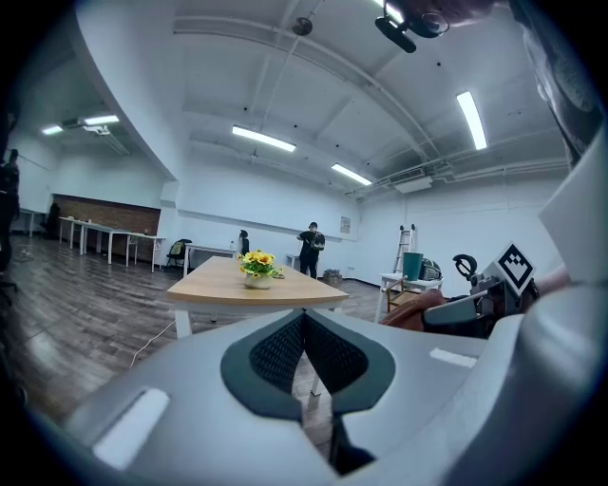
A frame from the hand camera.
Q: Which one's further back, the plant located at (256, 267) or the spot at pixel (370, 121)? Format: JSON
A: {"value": "spot at pixel (370, 121)"}
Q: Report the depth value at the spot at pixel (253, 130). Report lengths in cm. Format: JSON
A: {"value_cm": 203.6}
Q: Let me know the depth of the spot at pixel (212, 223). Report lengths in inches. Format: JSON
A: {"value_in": 125.7}
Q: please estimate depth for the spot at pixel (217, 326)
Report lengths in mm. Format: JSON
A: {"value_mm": 1271}
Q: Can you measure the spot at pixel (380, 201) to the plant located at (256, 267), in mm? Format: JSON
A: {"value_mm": 4849}
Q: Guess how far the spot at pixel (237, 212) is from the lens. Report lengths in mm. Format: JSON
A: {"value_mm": 3390}
